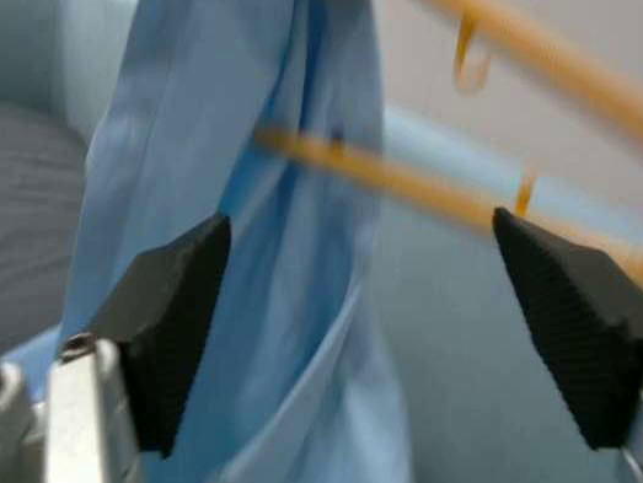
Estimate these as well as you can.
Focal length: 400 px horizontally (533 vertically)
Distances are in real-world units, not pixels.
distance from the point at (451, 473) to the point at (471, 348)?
14.9 centimetres
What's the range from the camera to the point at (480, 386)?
56.1 centimetres
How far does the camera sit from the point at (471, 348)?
56.7 centimetres
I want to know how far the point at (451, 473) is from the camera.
59.1 centimetres
